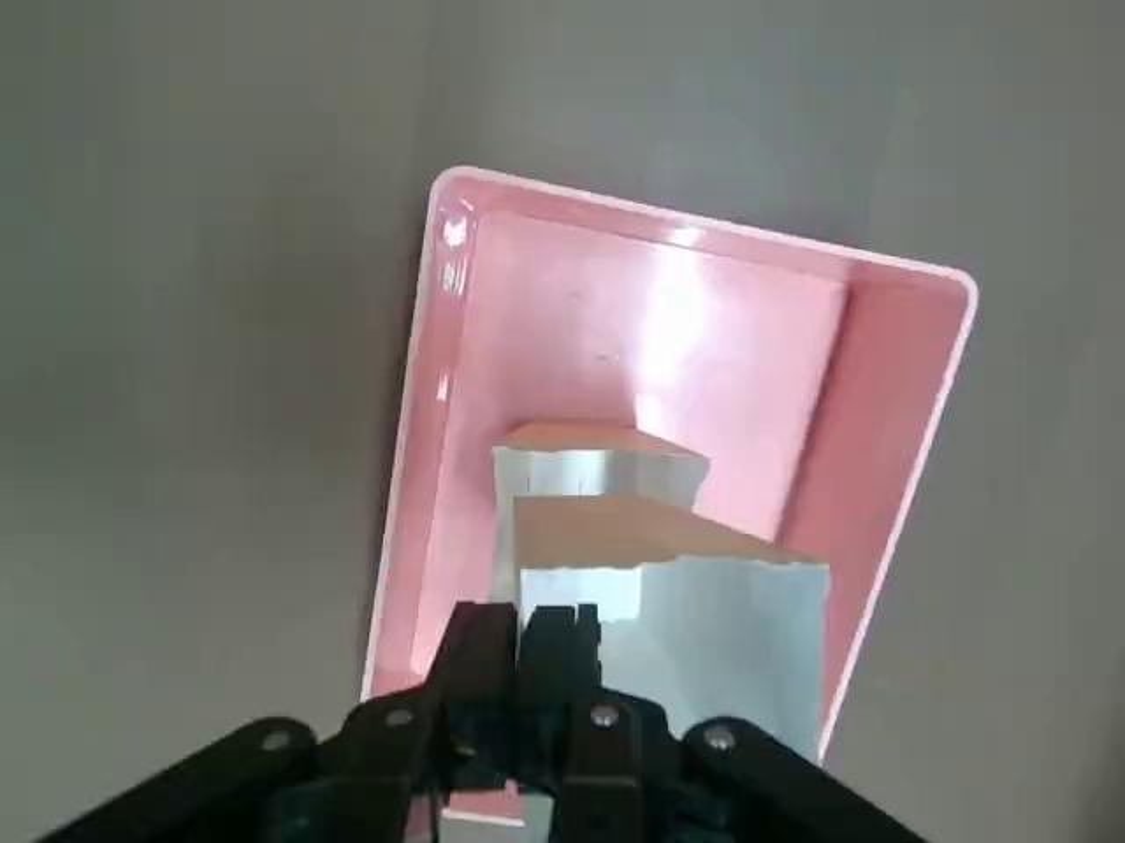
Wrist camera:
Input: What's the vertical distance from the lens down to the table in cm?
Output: 39.8 centimeters.
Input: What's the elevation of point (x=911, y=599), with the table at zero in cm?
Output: 0.0 centimeters.
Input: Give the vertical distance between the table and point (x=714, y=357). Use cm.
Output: 0.0 centimeters.
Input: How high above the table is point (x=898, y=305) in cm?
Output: 5.0 centimeters.
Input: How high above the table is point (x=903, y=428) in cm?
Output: 8.4 centimeters.
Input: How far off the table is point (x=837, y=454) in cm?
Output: 3.5 centimeters.
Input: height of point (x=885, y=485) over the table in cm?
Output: 8.6 centimeters.
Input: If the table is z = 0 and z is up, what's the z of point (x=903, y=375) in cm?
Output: 7.0 centimeters.
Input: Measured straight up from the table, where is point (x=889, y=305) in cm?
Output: 4.3 centimeters.
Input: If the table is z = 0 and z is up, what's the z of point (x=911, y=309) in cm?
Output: 6.3 centimeters.
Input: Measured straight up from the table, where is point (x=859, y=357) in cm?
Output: 2.6 centimeters.
